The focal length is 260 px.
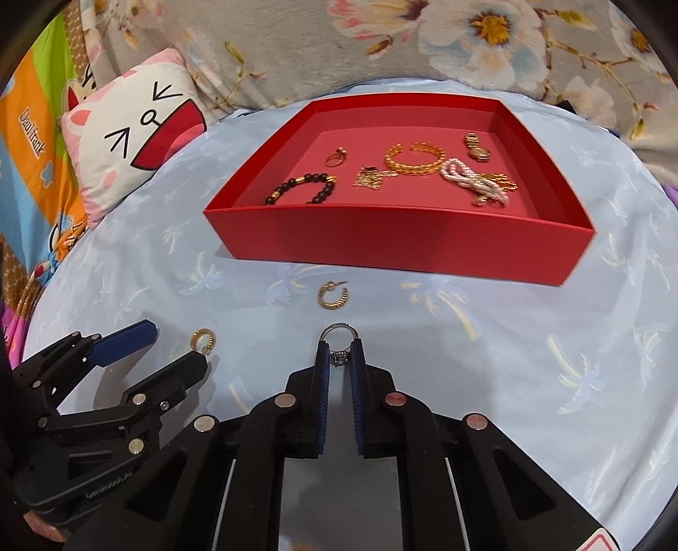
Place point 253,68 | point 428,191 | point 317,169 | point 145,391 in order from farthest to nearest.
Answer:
point 253,68
point 317,169
point 428,191
point 145,391

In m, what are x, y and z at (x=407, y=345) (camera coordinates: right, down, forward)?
(0.034, 0.031, 0.129)

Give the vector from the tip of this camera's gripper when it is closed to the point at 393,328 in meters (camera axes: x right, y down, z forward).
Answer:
(0.027, -0.013, 0.007)

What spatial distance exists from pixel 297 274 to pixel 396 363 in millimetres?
86

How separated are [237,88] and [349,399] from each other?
2.076 feet

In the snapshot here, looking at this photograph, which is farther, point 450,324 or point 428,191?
point 428,191

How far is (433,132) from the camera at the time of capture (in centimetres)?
26.2

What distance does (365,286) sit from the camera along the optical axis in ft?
0.51

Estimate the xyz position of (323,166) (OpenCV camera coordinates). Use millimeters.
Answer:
(-17, -122, 251)

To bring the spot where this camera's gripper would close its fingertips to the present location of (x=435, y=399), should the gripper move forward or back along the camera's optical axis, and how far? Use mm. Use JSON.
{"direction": "back", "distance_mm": 20}

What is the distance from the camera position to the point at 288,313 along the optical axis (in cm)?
15.3

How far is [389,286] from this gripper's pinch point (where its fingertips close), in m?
0.05

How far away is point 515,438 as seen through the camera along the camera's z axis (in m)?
0.09

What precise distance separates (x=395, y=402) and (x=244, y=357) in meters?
0.10

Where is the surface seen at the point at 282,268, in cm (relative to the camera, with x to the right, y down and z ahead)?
(-4.0, -1.2, 17.7)

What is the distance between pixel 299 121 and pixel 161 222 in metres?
0.21

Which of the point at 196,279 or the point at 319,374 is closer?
the point at 319,374

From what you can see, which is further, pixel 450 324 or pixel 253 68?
pixel 253 68

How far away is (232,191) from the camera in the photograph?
0.18 meters

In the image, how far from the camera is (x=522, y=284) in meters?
0.13

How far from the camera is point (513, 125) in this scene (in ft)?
0.61

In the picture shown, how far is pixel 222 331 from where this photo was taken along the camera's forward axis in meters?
0.15

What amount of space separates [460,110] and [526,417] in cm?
31.9

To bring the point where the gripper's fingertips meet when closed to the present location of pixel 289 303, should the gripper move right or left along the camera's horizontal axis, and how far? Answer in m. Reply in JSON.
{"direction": "left", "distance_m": 0.033}

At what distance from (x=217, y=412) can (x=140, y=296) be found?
5.86 inches

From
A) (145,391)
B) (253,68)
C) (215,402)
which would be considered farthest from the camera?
(253,68)

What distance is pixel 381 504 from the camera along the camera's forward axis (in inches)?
3.28
